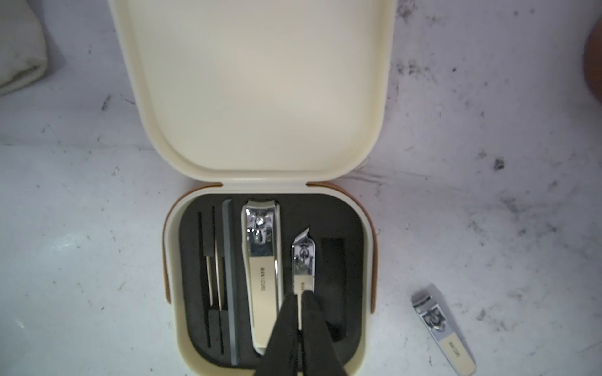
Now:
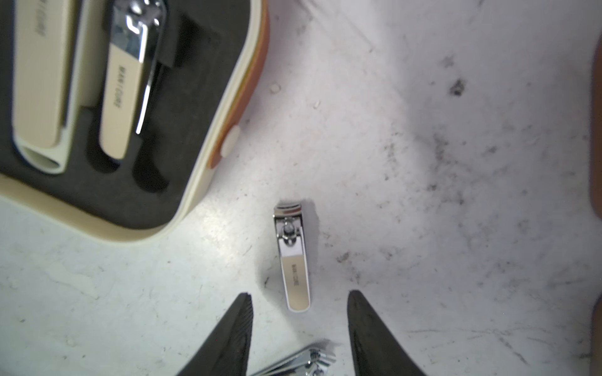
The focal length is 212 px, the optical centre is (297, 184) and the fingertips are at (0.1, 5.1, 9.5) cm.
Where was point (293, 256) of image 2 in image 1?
[446, 337]
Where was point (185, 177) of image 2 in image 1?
[356, 323]
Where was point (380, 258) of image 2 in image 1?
[512, 302]
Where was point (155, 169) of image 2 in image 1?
[331, 325]
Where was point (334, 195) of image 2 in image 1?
[449, 275]
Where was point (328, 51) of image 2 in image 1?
[399, 194]
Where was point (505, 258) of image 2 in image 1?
out of view
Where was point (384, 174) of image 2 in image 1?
[478, 242]
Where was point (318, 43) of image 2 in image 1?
[391, 194]
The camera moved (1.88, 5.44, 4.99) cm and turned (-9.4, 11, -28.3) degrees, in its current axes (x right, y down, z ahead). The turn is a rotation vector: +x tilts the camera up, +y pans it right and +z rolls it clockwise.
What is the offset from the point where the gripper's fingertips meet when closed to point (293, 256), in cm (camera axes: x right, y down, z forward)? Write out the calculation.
Same point in image 1: (446, 337)
Lens distortion: small, but non-square pixels can throw off triangulation
Estimated depth ≈ 9.7 cm
Right of the camera ≈ -0.2 cm
Down from the camera ≈ 3.1 cm
From the fingertips = (right, down, depth) − fingertips = (-0.2, 3.1, 9.7) − (0.1, 5.1, 9.5) = (-0.3, -2.0, 0.2) cm
Between the fingers? maybe
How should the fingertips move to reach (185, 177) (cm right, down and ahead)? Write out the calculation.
Same point in image 1: (356, 323)
Lens distortion: small, but non-square pixels can throw off triangulation
Estimated depth ≈ 7.8 cm
Right of the camera = (x − centre x) × depth ÷ focal length = (185 − 297) × 7.8 ÷ 212 = -4.1 cm
Down from the camera = (y − centre y) × depth ÷ focal length = (177 − 184) × 7.8 ÷ 212 = -0.3 cm
From the fingertips = (right, down, depth) − fingertips = (-4.1, -0.3, 7.8) − (0.1, 5.1, 9.5) = (-4.2, -5.4, -1.7) cm
Between the fingers? no
